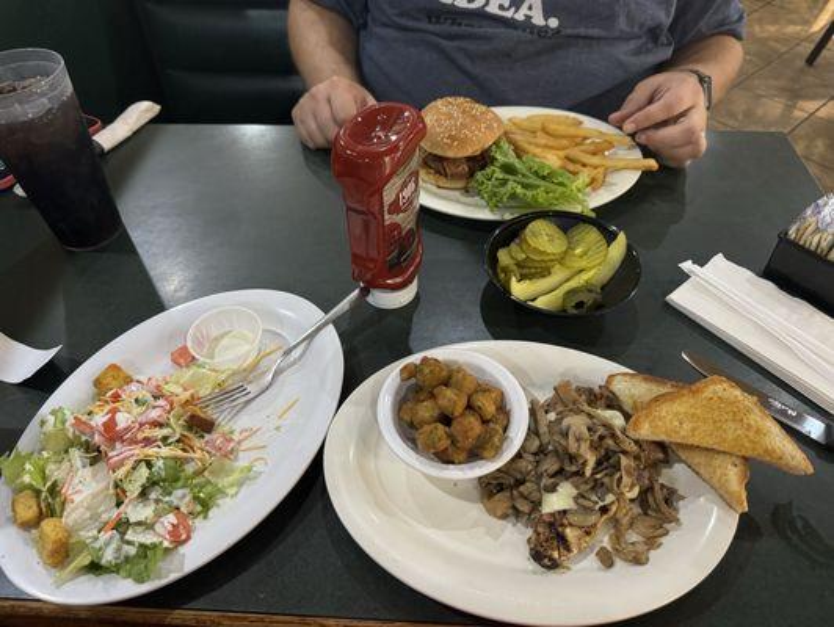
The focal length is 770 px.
Input: How distant is the white dinner plate at pixel (483,212) from the black bowl of pickles at pixel (563,264) in mm? Format: JSON
Output: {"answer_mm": 121}
Input: What size is the red ketchup bottle along its longest edge in mm? Format: JSON
Output: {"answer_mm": 158}
Input: Is the toasted bread slice at pixel (720,424) farther from the camera than the black bowl of pickles at pixel (563,264), or is it the other way around? Format: JSON
Output: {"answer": "black bowl of pickles"}
Input: For the white dinner plate at pixel (483,212) and the red ketchup bottle, which is farther from the camera? Format: JSON
Output: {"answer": "white dinner plate"}
Input: Longest side of the black bowl of pickles at pixel (563,264) — how long in mm? Format: JSON
Output: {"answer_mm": 138}
